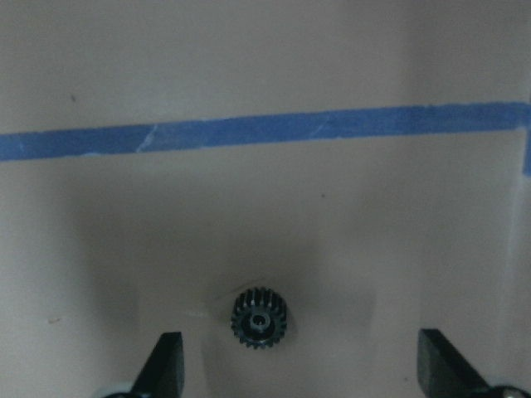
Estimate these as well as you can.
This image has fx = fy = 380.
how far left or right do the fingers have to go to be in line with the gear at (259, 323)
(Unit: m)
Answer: Left by 0.016 m
